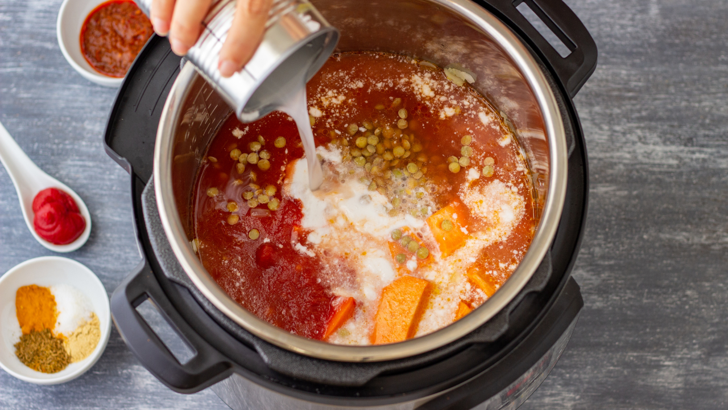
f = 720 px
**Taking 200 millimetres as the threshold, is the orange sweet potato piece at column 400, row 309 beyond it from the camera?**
Yes

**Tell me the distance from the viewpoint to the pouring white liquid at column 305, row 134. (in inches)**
16.9 inches

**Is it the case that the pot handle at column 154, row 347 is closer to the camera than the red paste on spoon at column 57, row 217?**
Yes

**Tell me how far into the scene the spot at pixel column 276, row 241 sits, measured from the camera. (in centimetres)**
46.3 centimetres

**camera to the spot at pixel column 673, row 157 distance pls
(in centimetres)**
57.3 centimetres

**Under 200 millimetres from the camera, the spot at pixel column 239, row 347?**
No

